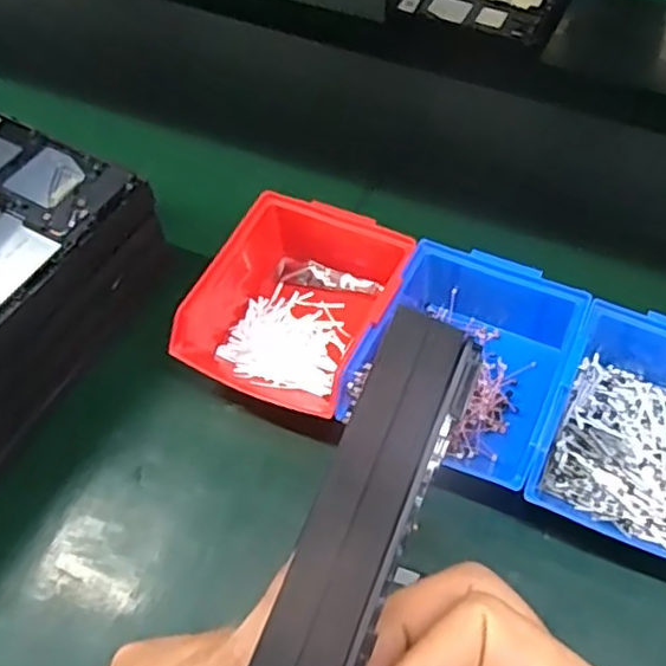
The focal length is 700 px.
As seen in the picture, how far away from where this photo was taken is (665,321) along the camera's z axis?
0.42m

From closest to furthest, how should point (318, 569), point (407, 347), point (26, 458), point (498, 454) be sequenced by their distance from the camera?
point (318, 569), point (407, 347), point (498, 454), point (26, 458)

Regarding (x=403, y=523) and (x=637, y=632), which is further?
(x=637, y=632)

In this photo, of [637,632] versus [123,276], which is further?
[123,276]

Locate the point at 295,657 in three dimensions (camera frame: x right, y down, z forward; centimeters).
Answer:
(-0.8, 7.8, 17.1)

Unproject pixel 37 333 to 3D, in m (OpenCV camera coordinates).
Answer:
(-0.175, 0.000, 0.449)

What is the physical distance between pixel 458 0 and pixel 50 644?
2.161ft

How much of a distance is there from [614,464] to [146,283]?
33.7 cm

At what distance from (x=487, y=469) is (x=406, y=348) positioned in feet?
0.81

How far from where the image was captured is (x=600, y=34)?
4.223ft

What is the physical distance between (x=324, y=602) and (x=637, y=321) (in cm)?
32.3

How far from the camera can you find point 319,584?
0.581 feet

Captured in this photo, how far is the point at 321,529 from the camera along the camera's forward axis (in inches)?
7.13

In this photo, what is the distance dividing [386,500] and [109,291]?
351mm

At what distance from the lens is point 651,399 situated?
440 mm

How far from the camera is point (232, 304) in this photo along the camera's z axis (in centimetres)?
52.3

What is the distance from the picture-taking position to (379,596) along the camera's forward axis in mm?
177

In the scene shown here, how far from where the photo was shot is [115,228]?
0.47 metres

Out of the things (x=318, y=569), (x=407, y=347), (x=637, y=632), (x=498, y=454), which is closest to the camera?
(x=318, y=569)

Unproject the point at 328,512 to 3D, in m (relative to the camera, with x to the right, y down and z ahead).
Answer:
(-0.001, 0.046, 0.182)

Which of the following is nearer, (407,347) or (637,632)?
(407,347)

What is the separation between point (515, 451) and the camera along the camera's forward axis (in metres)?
0.43

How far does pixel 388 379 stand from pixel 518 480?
25.3 cm
